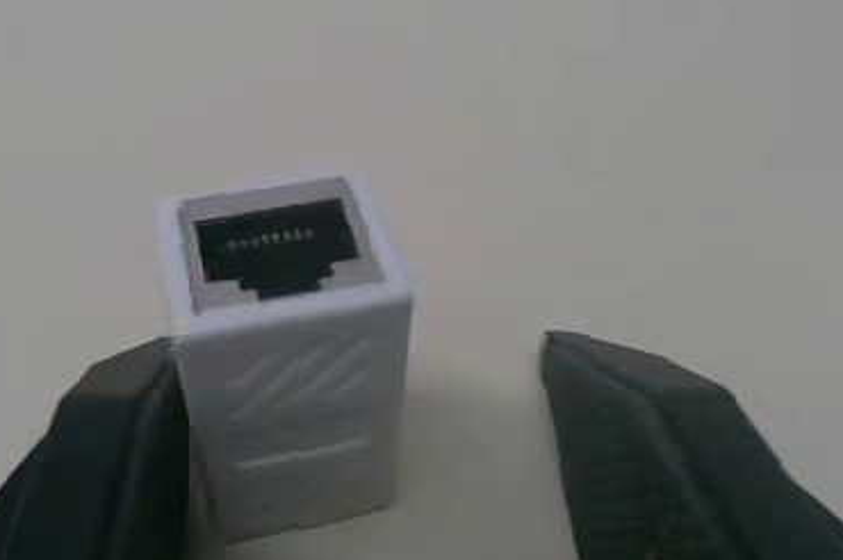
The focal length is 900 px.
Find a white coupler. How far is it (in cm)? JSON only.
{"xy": [288, 335], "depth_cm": 7.8}
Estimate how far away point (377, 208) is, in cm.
8.5
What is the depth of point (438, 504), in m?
0.094
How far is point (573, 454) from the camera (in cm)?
9.4
